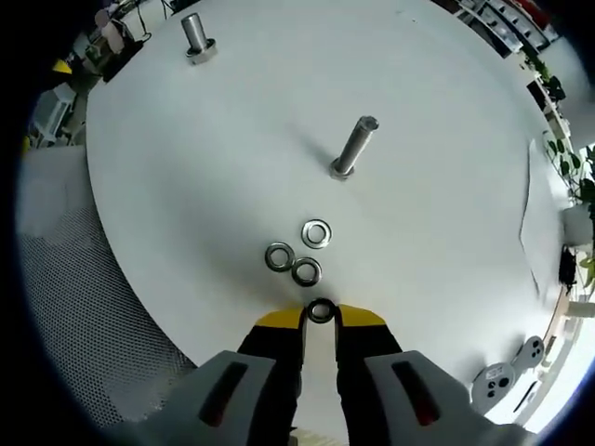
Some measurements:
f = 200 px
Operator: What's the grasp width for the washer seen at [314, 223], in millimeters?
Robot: 19 mm
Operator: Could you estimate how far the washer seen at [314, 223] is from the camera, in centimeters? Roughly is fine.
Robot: 13 cm
